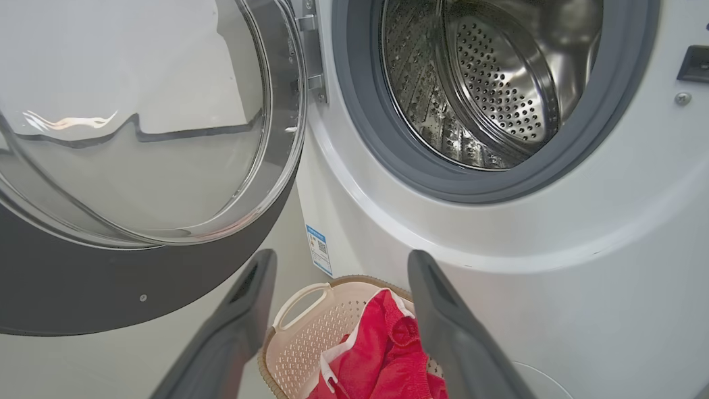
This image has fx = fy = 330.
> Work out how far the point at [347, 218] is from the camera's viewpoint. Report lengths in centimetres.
57.0
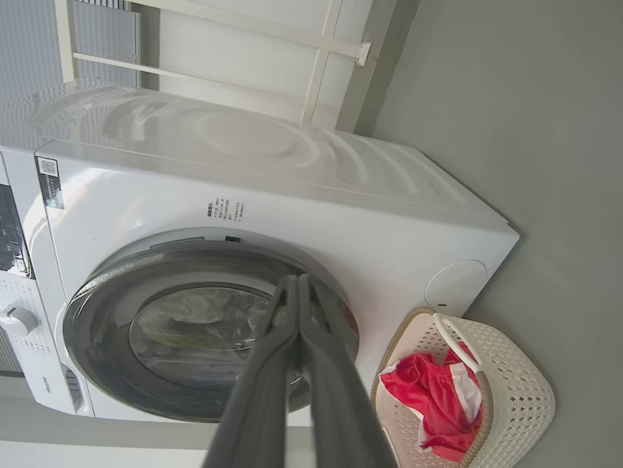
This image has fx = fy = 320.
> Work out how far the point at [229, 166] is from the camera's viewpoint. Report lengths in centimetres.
45.9
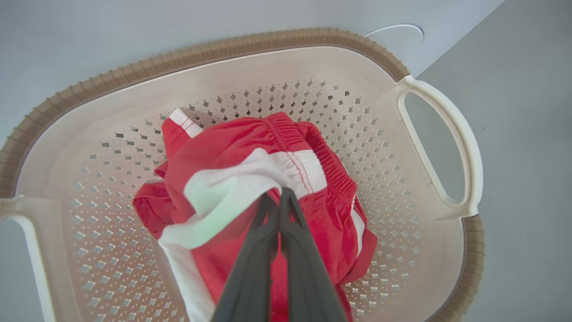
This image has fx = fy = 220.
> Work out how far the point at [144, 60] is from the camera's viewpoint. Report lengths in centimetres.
17.9
